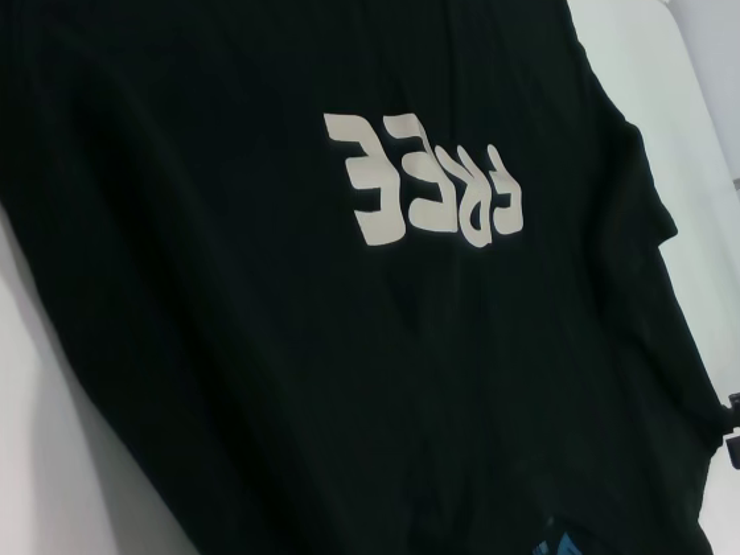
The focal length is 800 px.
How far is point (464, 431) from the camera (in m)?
0.305
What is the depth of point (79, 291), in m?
0.194
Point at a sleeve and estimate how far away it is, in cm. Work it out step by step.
Location: (136, 353)
Endpoints: (57, 330), (175, 279)
Size in the image = sqrt((175 - 57)^2 + (330 - 279)^2) = 129 px
Physical size: about 3.1 cm
Distance from the camera = focal length * physical size / size in the image = 800 * 3.1 / 129 = 19.2 cm
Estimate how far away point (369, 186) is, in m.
0.301
